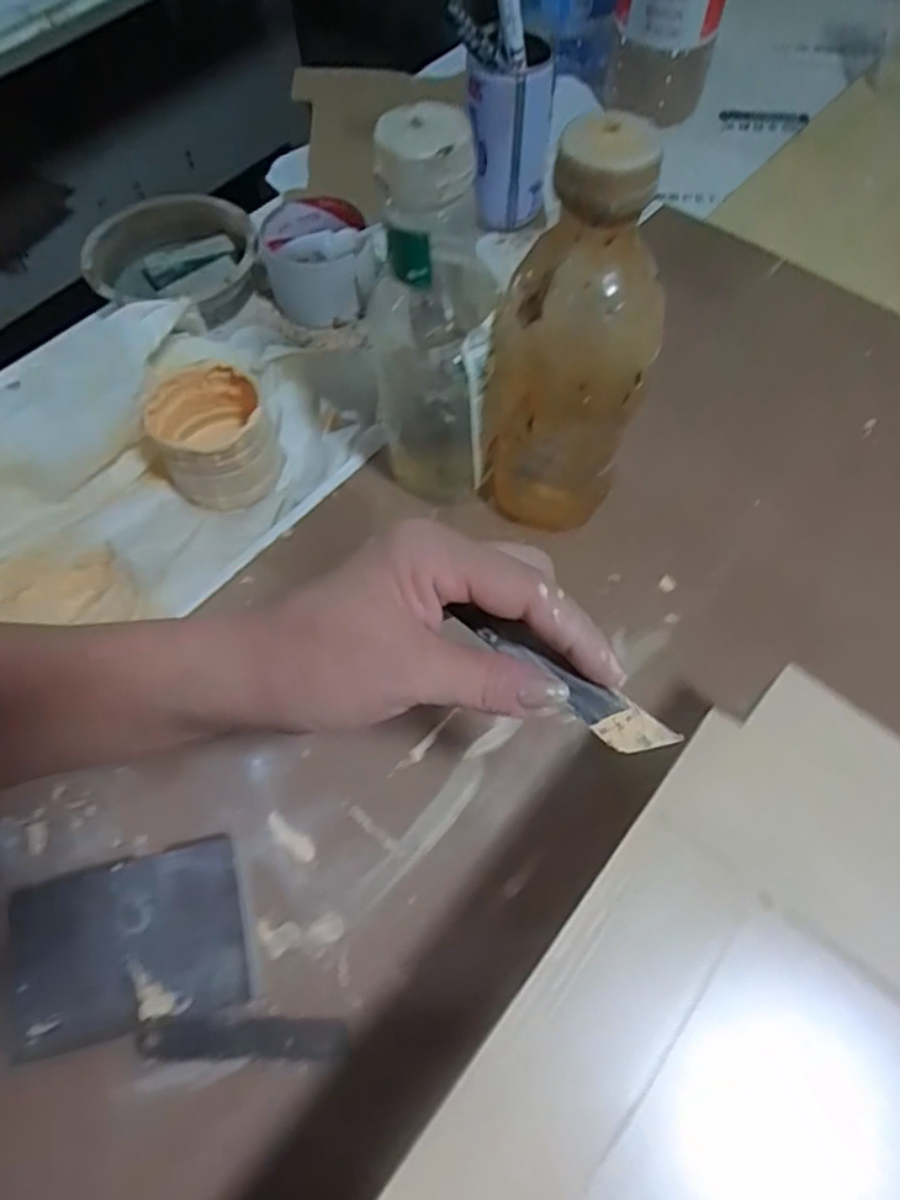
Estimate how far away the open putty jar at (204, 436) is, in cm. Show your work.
Edges: (211, 361), (211, 510)
Actual size parallel to the image plane ≈ 9.4 cm
Size in the image = 510 − 361 = 149 px
Focal length ≈ 710 px
Depth = focal length × actual size ÷ size in the image = 710 × 9.4 ÷ 149 = 44.8 cm
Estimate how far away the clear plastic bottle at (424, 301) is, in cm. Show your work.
Edges: (436, 101), (424, 499)
Actual size parallel to the image plane ≈ 20.8 cm
Size in the image = √((436 − 424)² + (499 − 101)²) = 398 px
Depth = focal length × actual size ÷ size in the image = 710 × 20.8 ÷ 398 = 37.1 cm
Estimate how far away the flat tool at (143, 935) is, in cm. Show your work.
Edges: (4, 978), (246, 917)
Actual size parallel to the image plane ≈ 11.1 cm
Size in the image = √((246 − 4)² + (978 − 917)²) = 250 px
Depth = focal length × actual size ÷ size in the image = 710 × 11.1 ÷ 250 = 31.5 cm
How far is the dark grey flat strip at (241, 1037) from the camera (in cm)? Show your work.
Edges: (135, 1038), (348, 1039)
Actual size parallel to the image plane ≈ 9.3 cm
Size in the image = √((348 − 135)² + (1039 − 1038)²) = 213 px
Depth = focal length × actual size ÷ size in the image = 710 × 9.3 ÷ 213 = 31.0 cm
